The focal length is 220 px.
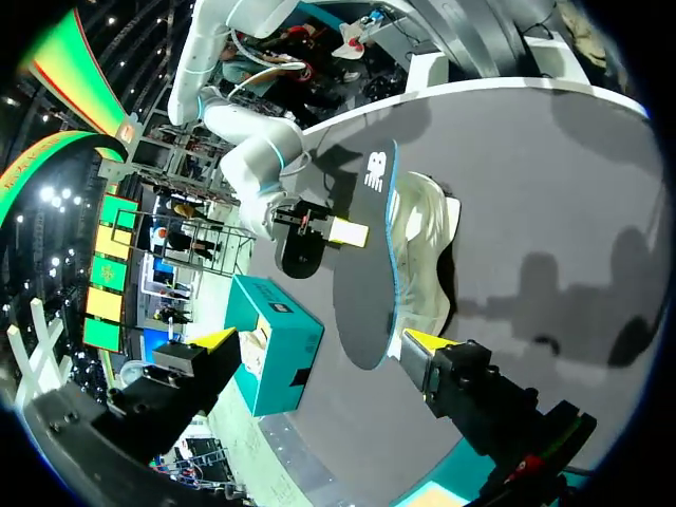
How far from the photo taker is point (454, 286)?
1.017 ft

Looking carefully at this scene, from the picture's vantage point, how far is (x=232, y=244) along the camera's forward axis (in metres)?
3.898

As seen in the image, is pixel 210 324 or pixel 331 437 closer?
pixel 331 437

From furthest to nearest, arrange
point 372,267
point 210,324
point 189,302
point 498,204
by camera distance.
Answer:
point 189,302, point 210,324, point 498,204, point 372,267

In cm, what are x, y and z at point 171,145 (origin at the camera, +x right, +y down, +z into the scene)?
(-151.7, -102.8, 155.7)

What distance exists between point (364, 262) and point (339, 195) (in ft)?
1.299

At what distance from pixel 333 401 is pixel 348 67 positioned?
3.291 m

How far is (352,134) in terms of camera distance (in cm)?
60.6

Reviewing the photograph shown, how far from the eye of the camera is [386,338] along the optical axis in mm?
186

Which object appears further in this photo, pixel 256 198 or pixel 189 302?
pixel 189 302

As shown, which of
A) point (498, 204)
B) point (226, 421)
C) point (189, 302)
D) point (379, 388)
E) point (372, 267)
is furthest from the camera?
point (189, 302)

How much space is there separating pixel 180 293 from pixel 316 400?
22.774 ft

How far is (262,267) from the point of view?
877 millimetres

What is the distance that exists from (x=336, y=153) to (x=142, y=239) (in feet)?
7.413

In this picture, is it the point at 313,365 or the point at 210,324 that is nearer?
the point at 313,365

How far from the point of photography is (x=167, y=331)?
532.0 cm

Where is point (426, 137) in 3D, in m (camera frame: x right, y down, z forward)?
(0.204, -0.244, 0.400)

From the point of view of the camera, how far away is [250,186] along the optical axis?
384 mm

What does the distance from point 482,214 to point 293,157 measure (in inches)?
14.15

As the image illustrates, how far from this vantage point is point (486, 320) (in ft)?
0.841

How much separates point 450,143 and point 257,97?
7.941 ft

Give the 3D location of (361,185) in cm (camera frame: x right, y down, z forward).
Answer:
(3.7, -7.9, 25.3)

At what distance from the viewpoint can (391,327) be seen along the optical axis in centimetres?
18.3
